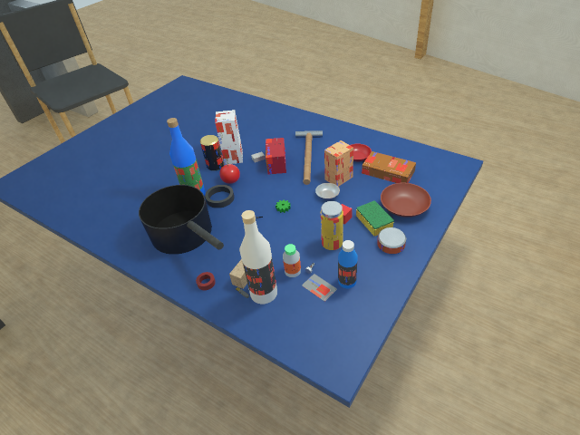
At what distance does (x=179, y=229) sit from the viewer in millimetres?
1269

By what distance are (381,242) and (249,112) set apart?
38.31 inches

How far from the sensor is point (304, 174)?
5.043 ft

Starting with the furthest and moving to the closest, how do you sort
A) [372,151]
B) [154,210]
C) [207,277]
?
[372,151] → [154,210] → [207,277]

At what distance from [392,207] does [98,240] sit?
962 millimetres

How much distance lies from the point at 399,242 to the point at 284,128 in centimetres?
80.3

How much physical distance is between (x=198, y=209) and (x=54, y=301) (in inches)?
40.59

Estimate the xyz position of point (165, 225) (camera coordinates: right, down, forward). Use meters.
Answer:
(-0.408, 0.025, 1.430)

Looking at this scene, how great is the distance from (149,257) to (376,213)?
71.6 centimetres

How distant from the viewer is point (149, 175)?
1.64 meters

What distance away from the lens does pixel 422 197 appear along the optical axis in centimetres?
140.7

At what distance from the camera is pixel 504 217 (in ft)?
7.08

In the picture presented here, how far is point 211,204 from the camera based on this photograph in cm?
147.2

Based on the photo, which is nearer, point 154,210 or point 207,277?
point 207,277

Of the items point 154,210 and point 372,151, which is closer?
point 154,210

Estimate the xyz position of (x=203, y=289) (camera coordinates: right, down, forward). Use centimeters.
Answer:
(-24.3, 20.4, 122.4)

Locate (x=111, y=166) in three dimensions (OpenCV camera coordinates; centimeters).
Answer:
(-69.4, -20.0, 170.5)

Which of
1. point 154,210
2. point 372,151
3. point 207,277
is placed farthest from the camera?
point 372,151

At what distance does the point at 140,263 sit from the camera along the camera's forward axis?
52.07 inches

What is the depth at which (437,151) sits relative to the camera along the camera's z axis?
1614 millimetres

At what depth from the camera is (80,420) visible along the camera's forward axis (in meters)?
1.60

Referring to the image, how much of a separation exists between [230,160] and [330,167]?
0.41 metres
